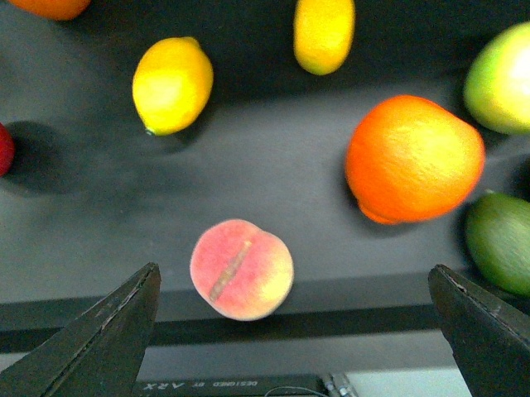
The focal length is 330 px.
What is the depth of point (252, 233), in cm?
26.7
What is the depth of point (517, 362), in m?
0.069
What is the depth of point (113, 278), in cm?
33.0
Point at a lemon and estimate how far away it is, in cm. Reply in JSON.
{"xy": [174, 74], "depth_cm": 28.8}
